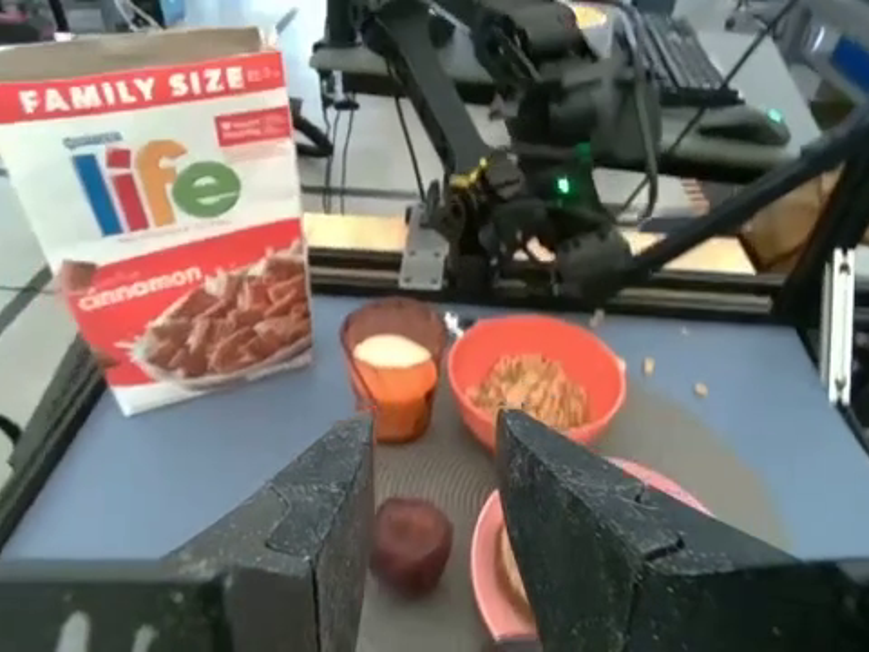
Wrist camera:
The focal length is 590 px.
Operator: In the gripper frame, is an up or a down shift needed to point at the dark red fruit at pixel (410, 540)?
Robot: down
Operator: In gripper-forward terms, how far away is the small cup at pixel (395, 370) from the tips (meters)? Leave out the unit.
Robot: 0.326
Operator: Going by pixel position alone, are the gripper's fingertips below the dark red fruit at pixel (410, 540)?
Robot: no
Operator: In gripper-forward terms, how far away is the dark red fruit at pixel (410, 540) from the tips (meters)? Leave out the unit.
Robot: 0.225
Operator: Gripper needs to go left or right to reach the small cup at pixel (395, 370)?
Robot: left
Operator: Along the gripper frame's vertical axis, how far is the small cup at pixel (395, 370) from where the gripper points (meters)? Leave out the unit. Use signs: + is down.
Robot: 0.130
